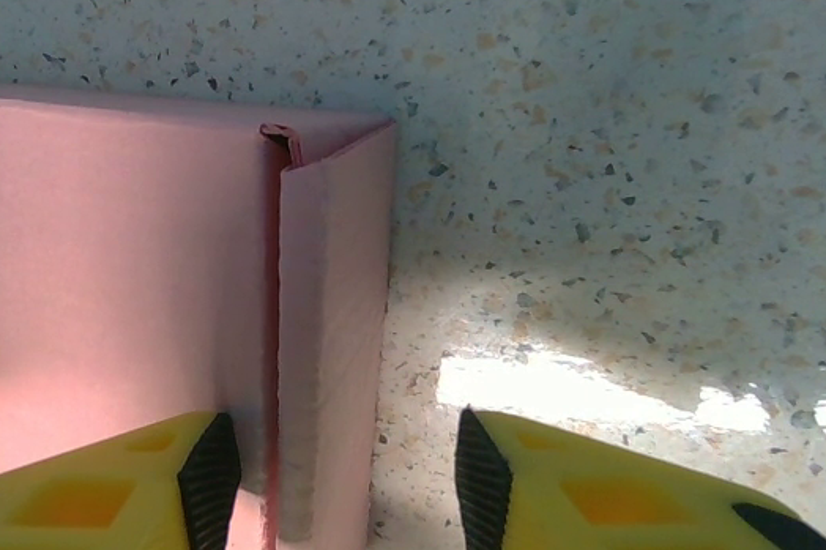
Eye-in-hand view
**Question:** Tell me the gap between the fingertips and the box at pixel <66, 254>. In cm, please.
**Answer:** Roughly 5.2 centimeters

